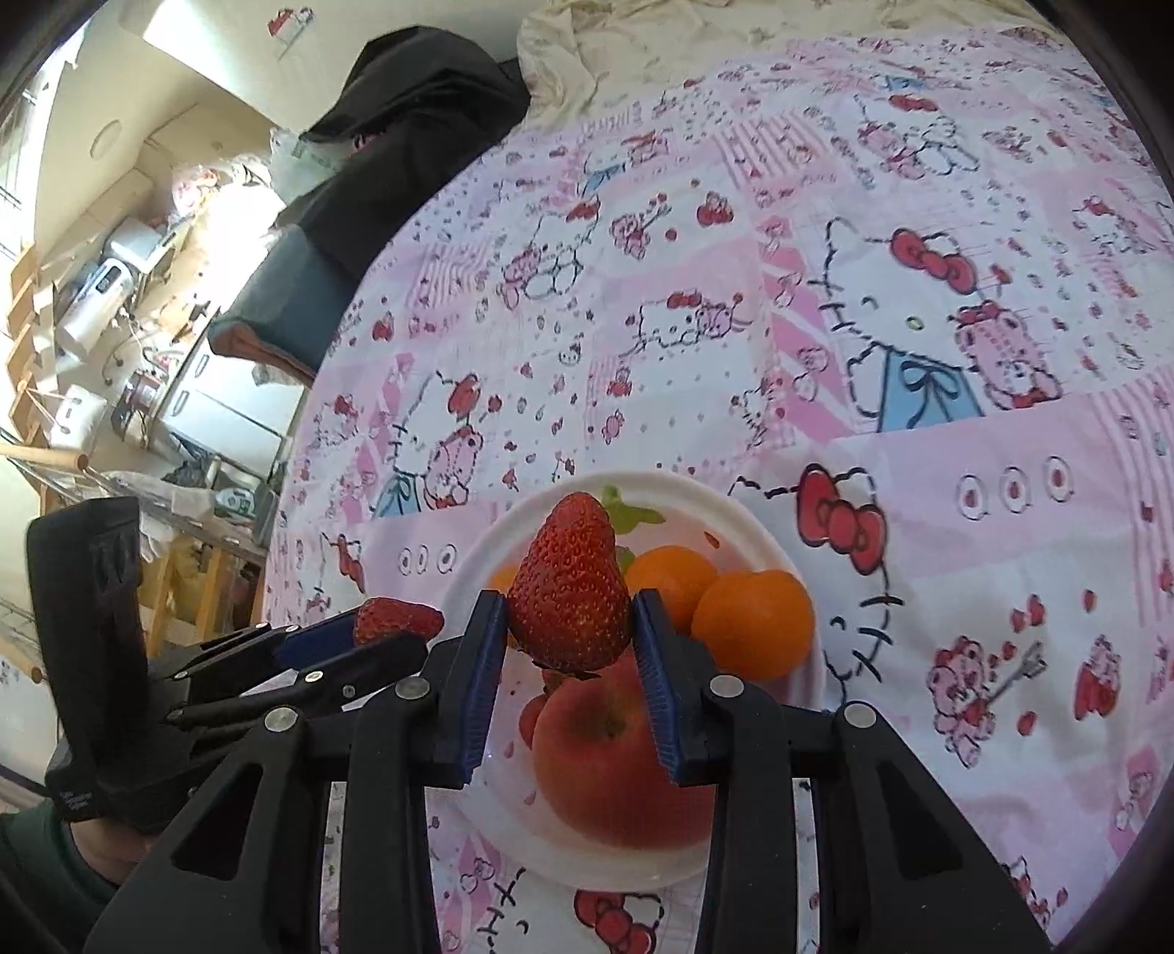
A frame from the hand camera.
the strawberry @ 569,604 how wide
(in inches)
1.3

How far back from the lens is the white plate @ 503,800? (in inches)
7.4

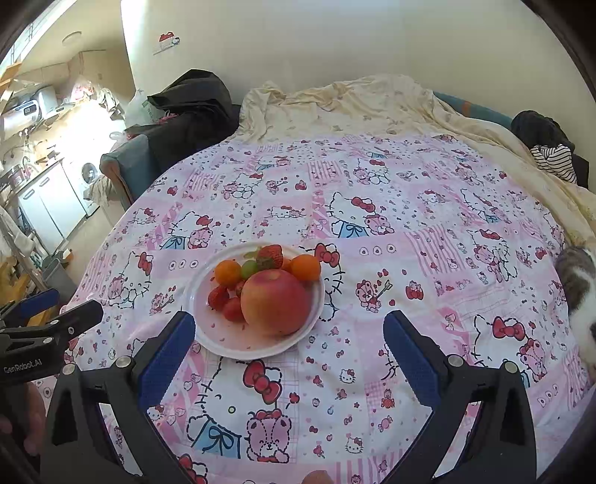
the red apple @ 276,303 how wide
(in inches)
3.2

How far back from the lens is the red apple @ 276,303? (in inches)
9.5

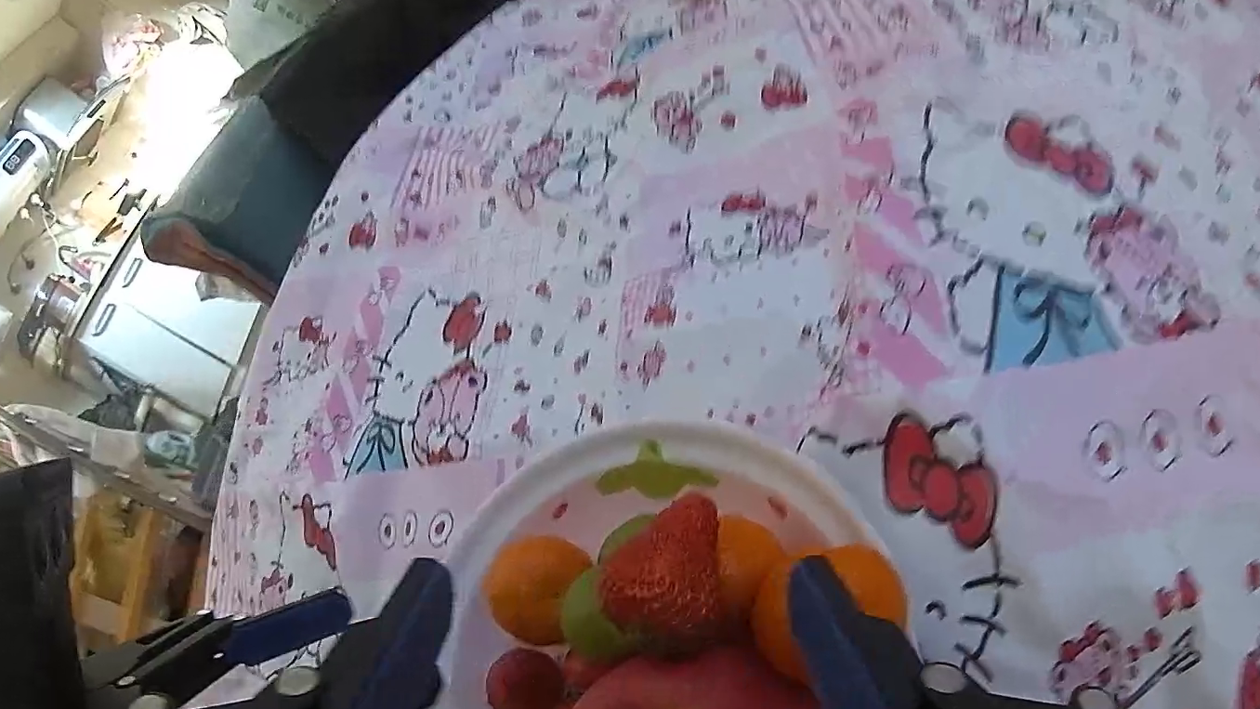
How far back from the lens is the green fruit @ 593,636? (in inches)
6.7

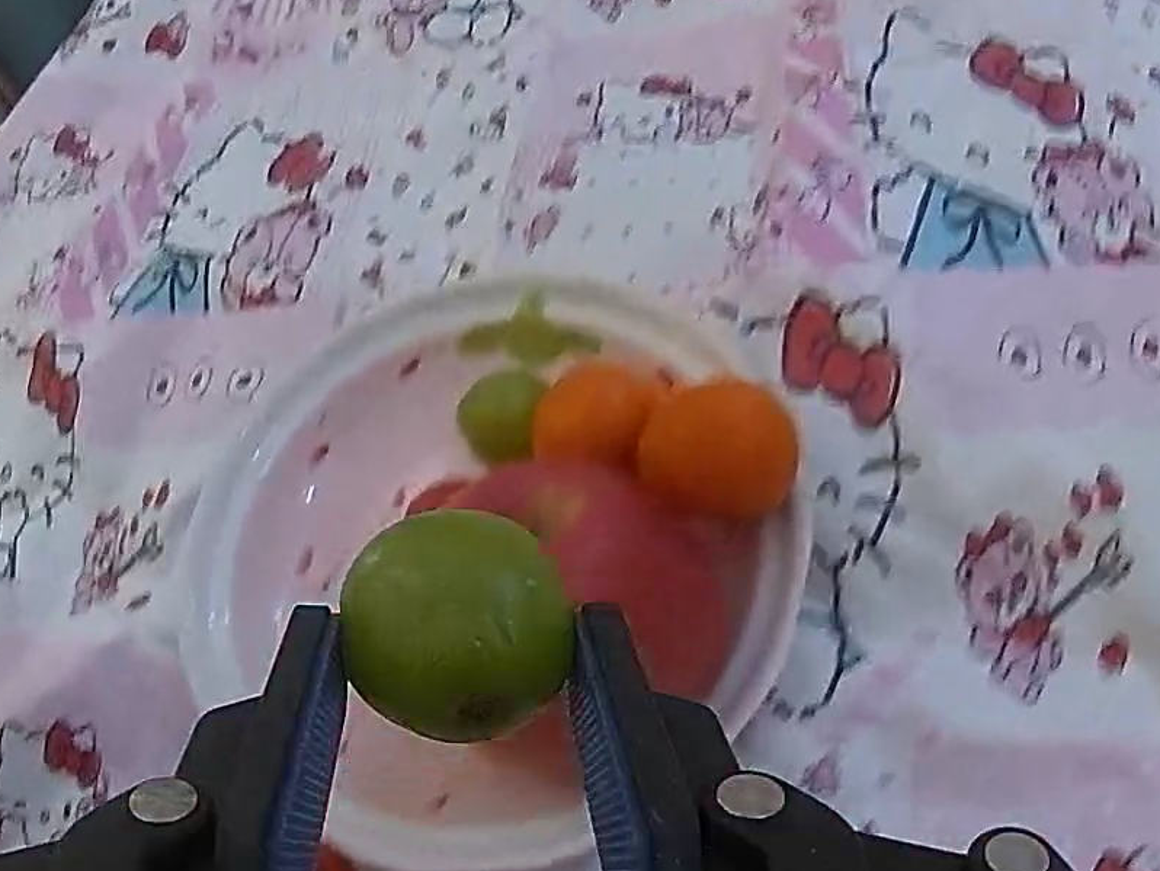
How far back from the lens is the plate @ 358,431? (in inches)
12.7

